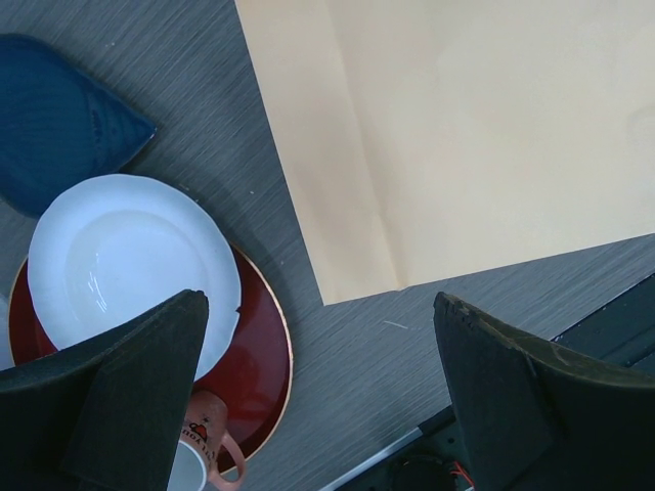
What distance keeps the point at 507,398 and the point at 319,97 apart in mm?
209

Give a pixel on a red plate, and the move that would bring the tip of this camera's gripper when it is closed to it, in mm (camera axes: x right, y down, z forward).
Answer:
(257, 348), offset (-68, 82, 252)

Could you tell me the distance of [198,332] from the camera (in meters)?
0.137

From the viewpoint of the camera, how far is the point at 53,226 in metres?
0.364

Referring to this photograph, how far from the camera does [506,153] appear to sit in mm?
244

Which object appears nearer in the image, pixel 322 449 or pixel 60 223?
pixel 60 223

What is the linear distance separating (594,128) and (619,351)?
0.238 metres

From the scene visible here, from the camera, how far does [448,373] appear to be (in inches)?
5.16

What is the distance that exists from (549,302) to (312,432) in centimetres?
27.0

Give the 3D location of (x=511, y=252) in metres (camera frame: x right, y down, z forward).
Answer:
(0.116, 0.003, 0.254)

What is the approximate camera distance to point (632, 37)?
0.226 m

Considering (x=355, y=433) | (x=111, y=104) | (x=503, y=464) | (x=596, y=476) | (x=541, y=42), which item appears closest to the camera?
(x=596, y=476)

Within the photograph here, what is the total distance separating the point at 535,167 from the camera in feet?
0.799

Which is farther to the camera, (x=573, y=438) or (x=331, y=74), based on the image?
(x=331, y=74)

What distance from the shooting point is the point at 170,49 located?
0.362 meters

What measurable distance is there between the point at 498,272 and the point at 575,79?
182 millimetres

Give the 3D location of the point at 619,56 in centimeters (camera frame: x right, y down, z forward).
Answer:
(16.8, -11.0, 22.9)

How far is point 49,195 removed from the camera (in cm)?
38.1
